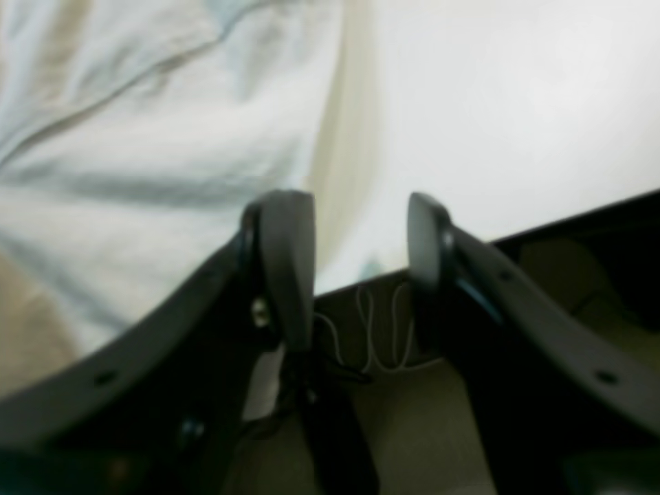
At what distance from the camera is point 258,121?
0.463 ft

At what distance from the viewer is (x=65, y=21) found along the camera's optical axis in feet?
0.538

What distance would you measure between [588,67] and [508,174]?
47 millimetres

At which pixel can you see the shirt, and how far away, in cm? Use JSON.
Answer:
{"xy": [125, 137], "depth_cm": 15.5}

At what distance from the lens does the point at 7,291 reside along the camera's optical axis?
0.508 feet

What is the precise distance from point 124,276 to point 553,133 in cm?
16.7

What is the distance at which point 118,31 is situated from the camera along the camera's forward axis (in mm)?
158

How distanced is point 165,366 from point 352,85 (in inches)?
4.60

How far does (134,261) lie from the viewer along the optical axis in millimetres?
151

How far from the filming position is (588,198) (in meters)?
0.124

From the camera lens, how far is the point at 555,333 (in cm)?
6.1

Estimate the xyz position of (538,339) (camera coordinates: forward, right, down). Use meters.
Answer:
(0.060, 0.035, 0.015)

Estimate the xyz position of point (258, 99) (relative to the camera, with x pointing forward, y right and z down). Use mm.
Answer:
(143, -26, -55)

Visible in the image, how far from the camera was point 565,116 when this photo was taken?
0.126m

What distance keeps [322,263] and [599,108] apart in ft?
0.367
